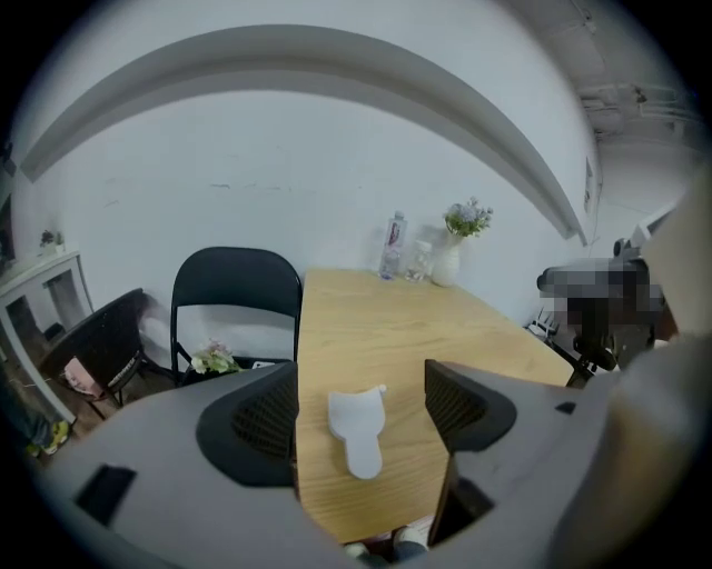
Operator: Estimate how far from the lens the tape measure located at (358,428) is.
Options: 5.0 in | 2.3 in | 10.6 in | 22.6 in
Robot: 5.0 in
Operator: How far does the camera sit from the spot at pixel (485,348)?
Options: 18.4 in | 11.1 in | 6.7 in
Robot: 11.1 in
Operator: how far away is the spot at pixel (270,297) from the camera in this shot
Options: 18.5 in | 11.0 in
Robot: 18.5 in
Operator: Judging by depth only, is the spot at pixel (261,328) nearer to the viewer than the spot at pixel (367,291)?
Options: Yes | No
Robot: No
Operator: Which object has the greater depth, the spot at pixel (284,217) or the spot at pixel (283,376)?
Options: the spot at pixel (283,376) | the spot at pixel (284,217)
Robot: the spot at pixel (284,217)
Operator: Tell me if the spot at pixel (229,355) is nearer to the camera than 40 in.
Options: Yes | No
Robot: Yes
